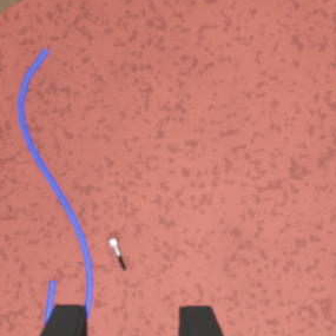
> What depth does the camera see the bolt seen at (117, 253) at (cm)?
I'd estimate 39.3 centimetres.
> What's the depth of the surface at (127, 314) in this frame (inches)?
Looks like 15.5 inches.
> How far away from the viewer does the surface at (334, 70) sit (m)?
Looks like 0.415 metres.
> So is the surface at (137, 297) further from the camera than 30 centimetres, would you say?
yes
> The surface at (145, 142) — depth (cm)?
About 41.0 centimetres.
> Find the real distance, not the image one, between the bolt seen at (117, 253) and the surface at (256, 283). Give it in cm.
Roughly 12.1 centimetres in a straight line.
